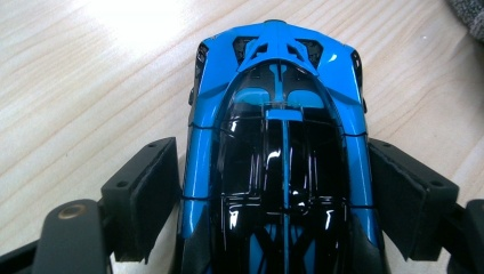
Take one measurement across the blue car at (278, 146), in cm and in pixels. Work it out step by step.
Physical size ≈ 5.5 cm
Edge pixels: (188, 146), (366, 146)
Size in pixels = 366 − 188 = 178 px
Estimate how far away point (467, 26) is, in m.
0.138
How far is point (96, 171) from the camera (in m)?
0.106
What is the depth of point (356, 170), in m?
0.074
